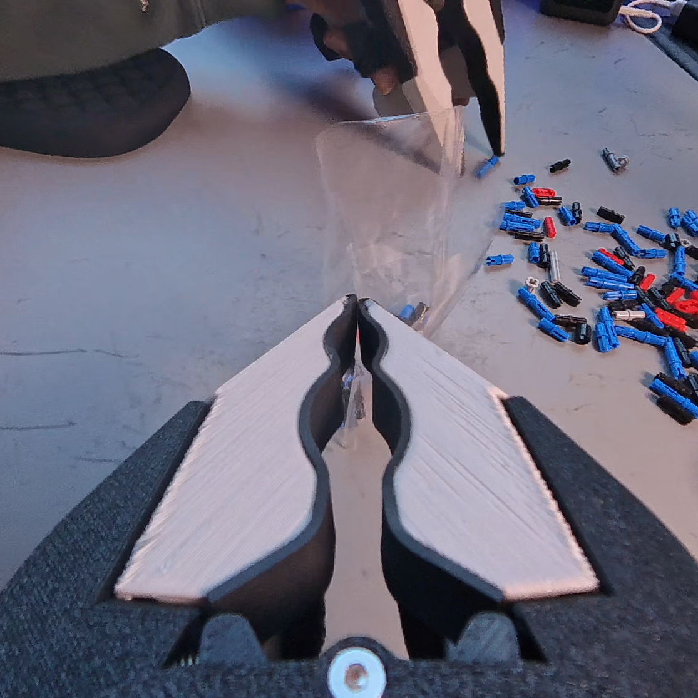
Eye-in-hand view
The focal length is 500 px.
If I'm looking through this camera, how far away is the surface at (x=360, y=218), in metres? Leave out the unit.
0.169

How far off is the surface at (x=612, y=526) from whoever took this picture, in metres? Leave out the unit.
0.071

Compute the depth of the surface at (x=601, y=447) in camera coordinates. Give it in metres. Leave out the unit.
0.213

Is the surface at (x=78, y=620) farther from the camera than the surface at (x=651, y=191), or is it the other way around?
surface at (x=651, y=191)

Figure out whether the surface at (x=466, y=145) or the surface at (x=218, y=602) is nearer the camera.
surface at (x=218, y=602)

